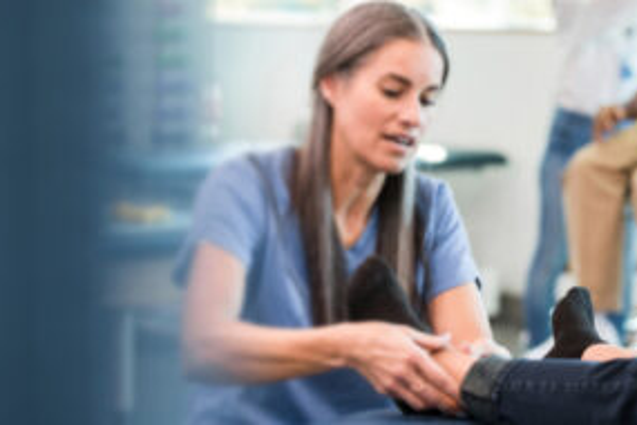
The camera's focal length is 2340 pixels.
What's nearer the camera in this picture, the point at (18, 63) or the point at (392, 276)? -> point at (18, 63)
Can you tell how far the point at (383, 180) is from the camera, in cm? Leave out the unit. -> 342
What depth would a depth sensor at the camera report for the point at (365, 271), in cm? Leave out the unit. -> 342
The black sock at (383, 305) is how far from the camera, in cm? Leave out the unit. -> 346
Measure the point at (392, 276) to the black sock at (383, 305), straight line. Use cm. Leave out the unit. -> 5
